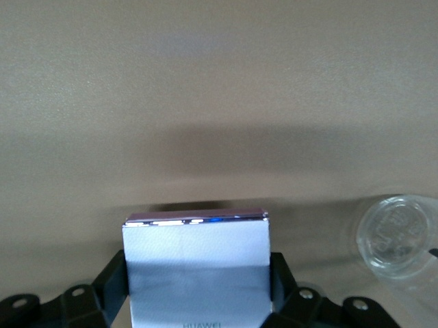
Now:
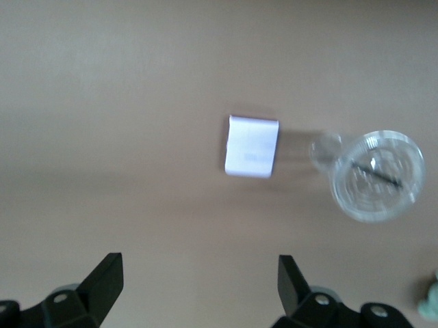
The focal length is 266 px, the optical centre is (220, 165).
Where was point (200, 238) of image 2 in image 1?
out of view
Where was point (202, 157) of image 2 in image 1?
hidden
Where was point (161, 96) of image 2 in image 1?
out of view
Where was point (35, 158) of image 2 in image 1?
out of view
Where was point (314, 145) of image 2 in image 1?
[368, 225]
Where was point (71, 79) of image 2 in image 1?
out of view
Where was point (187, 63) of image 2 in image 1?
[39, 68]
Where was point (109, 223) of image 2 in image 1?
out of view
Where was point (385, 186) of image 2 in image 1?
out of view
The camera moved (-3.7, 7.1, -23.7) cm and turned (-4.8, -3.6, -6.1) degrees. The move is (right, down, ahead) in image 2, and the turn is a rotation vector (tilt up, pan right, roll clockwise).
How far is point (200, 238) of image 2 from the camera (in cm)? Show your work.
In image 1: out of view, so can't triangulate
Depth by eye ≈ 45.6 cm
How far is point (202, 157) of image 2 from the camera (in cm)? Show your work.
In image 1: hidden, so can't triangulate
Depth by eye ≈ 42.0 cm
